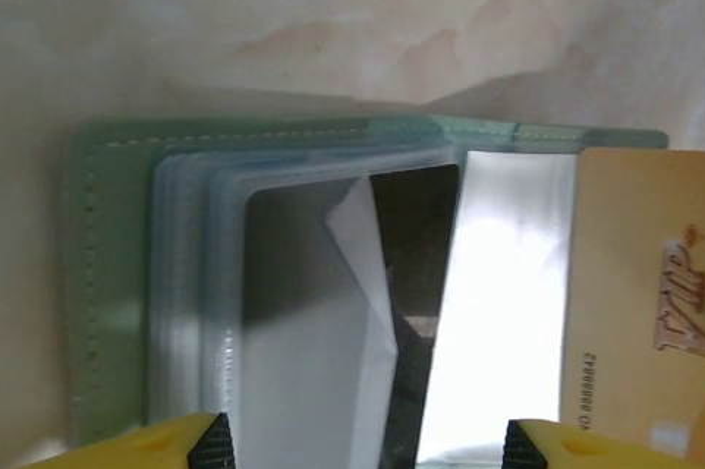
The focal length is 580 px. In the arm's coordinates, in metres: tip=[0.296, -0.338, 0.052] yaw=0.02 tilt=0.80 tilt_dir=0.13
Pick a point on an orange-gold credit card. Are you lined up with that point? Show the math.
Orange-gold credit card: pixel (651, 304)
Going straight down, the gripper lands at: (296, 393)
Error right in the picture ≈ 0.090 m
Error up in the picture ≈ -0.004 m
Picture right, in the arm's axes = (cos(yaw), sin(yaw)) = (cos(0.02), sin(0.02)) = (1.000, 0.020)
Picture up, in the arm's axes = (-sin(yaw), cos(yaw)) = (-0.020, 1.000)
Move = error right × picture right + error up × picture up = 0.090 × (1.000, 0.020) + (-0.004) × (-0.020, 1.000) = (0.090, -0.002) m
Target = tip + move = (0.296, -0.338) + (0.090, -0.002) = (0.386, -0.340) m
Length of the move = √(0.090² + (-0.002)²) = 0.090 m
Lined up (within 0.02 m)? 0.090 ≥ 0.02, so no
